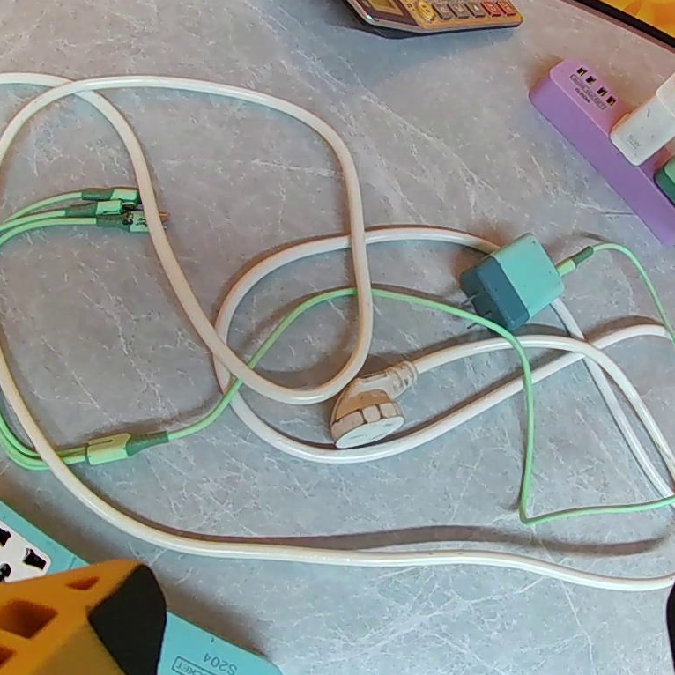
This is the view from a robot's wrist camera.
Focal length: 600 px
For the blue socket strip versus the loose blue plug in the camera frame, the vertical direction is down.
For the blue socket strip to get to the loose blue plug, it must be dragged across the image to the right.
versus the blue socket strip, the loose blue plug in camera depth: farther
